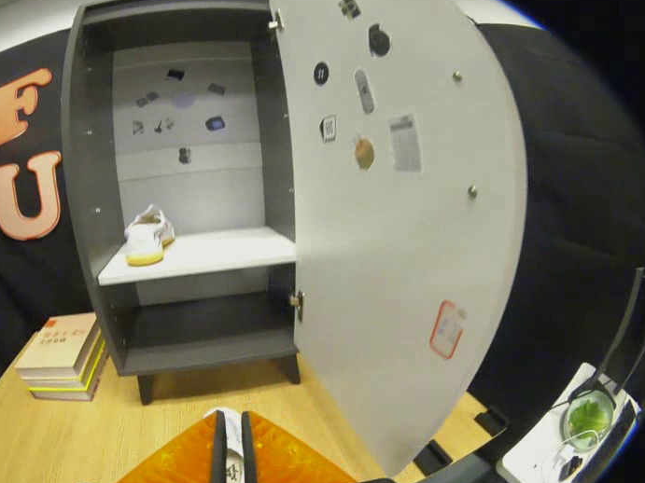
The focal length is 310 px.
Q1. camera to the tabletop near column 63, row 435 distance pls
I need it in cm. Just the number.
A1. 27.9

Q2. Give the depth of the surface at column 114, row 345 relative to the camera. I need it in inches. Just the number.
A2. 15.1

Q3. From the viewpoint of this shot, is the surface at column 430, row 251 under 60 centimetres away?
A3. yes

